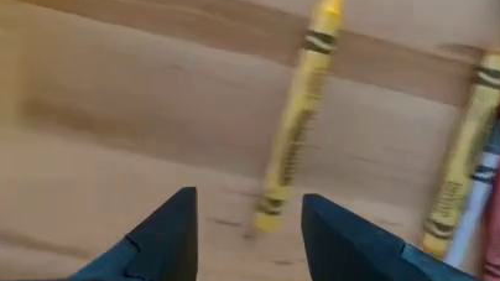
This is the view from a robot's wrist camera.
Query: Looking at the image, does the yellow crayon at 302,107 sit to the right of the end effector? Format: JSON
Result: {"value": true}
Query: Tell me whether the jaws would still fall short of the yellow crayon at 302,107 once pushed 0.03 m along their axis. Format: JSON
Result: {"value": true}
